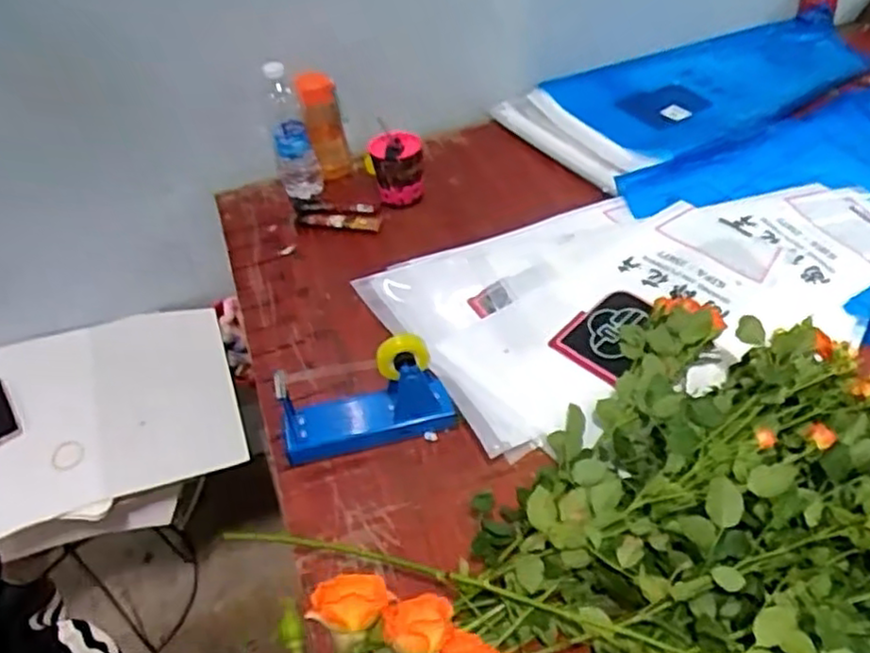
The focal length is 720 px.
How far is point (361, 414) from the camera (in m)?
0.793
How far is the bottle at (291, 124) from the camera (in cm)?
119.0
